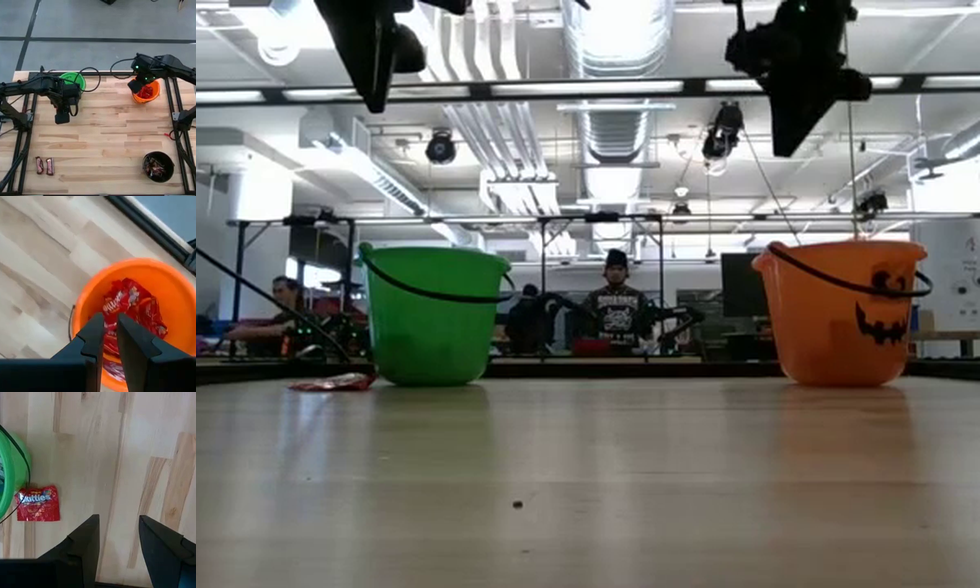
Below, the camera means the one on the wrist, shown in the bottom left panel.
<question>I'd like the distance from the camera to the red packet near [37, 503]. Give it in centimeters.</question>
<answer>Its depth is about 33.4 cm.</answer>
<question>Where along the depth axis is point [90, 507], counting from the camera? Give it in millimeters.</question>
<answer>342 mm, roughly.</answer>
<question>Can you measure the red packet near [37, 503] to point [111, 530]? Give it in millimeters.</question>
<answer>Somewhere around 151 mm.</answer>
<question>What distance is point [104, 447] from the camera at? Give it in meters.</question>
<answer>0.314 m from the camera.</answer>
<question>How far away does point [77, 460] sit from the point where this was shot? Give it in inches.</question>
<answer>Maybe 12.6 in.</answer>
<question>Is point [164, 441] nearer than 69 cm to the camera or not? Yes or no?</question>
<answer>yes</answer>
